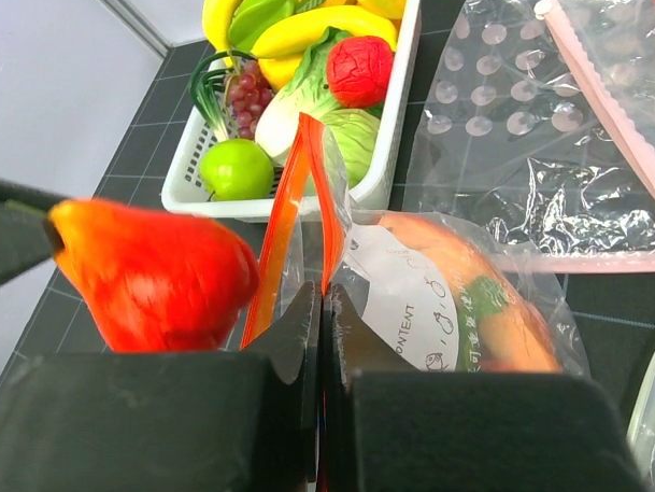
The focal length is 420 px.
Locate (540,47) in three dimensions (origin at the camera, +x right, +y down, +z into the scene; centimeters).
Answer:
(21.9, -20.3, 42.6)

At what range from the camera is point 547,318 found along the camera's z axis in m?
0.32

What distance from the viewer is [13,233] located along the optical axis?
0.476 feet

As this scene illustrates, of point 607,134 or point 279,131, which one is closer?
point 607,134

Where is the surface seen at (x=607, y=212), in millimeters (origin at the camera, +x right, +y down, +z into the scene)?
(221, -26, 328)

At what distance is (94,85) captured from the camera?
77.6 cm

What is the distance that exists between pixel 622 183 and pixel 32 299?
0.85m

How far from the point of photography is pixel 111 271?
0.14 meters

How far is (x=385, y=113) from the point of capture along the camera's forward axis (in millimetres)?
353

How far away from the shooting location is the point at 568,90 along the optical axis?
393mm

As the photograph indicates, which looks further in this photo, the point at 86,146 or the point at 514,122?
the point at 86,146

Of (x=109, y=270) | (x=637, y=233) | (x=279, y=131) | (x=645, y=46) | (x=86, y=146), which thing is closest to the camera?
(x=109, y=270)

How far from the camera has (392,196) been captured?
1.443ft

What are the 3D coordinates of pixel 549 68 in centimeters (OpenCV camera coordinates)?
(22.1, -17.7, 41.3)

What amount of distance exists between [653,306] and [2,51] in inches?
35.47

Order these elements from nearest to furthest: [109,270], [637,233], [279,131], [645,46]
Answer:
1. [109,270]
2. [637,233]
3. [645,46]
4. [279,131]

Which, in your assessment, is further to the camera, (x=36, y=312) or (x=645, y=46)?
(x=36, y=312)

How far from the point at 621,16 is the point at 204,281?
43.1 cm

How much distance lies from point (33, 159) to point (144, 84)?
0.26 meters

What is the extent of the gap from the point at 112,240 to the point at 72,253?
15mm

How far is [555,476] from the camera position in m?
0.03

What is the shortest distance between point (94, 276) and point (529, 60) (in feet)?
1.48

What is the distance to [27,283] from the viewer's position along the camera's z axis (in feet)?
2.35
